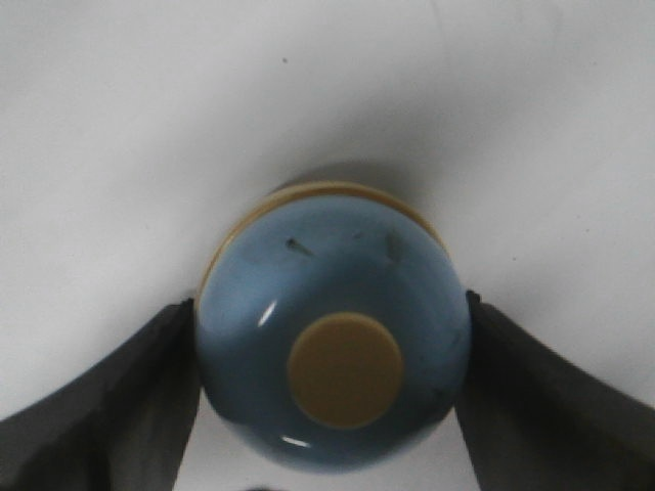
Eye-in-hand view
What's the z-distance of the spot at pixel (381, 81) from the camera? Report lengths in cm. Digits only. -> 14
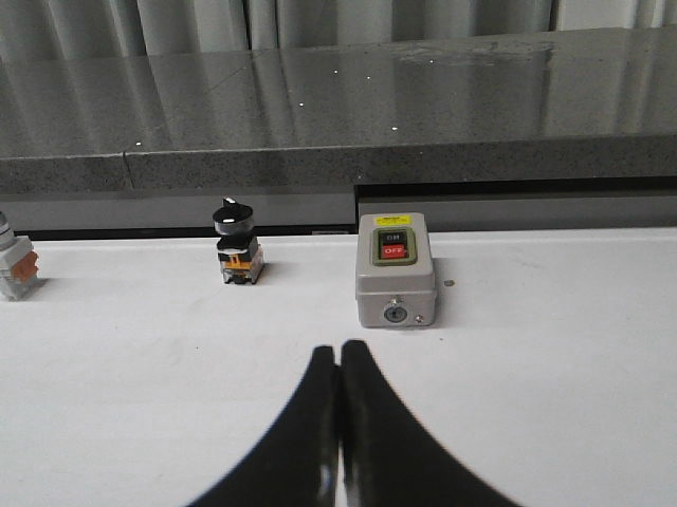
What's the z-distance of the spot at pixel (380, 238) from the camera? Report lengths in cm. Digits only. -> 41
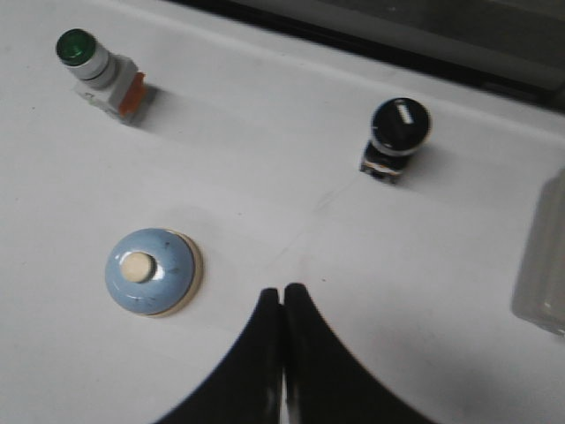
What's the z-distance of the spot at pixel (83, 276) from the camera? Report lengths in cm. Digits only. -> 32
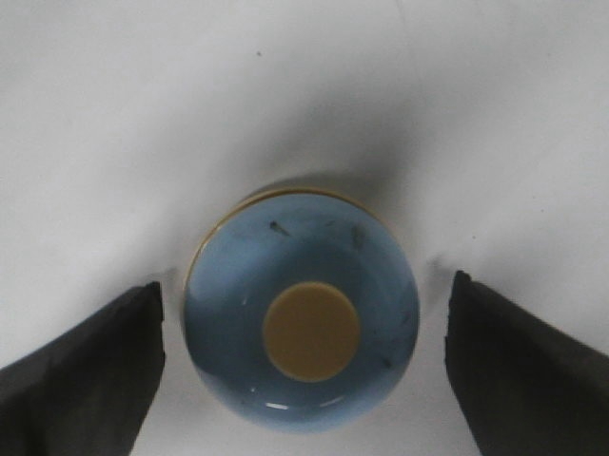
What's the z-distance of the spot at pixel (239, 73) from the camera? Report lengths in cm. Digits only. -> 14
